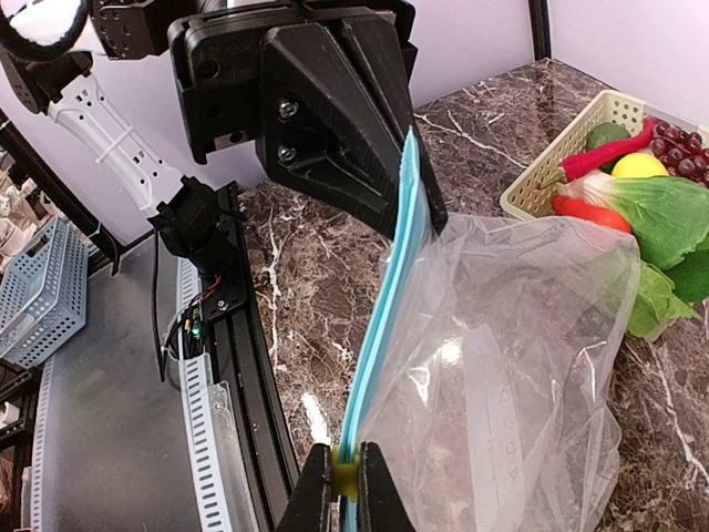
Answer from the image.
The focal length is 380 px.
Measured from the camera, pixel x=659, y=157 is 33.1 cm away.
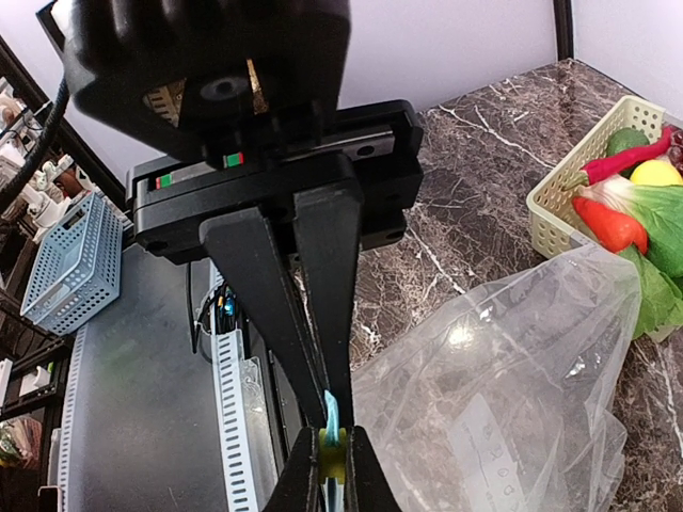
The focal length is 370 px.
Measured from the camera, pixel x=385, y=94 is 64.2 cm away.
